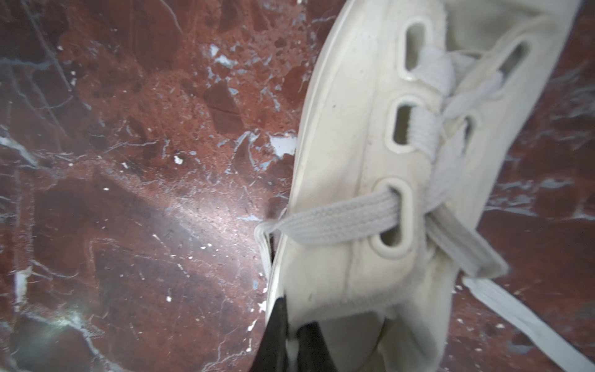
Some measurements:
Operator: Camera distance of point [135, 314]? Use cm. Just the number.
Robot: 18.8
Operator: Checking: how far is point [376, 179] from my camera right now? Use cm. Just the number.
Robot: 7.4
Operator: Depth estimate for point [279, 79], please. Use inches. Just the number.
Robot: 5.3
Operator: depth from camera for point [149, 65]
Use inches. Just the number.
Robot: 5.5
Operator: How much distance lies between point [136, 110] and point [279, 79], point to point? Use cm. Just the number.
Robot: 10.2
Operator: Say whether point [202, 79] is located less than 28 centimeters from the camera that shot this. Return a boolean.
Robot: true
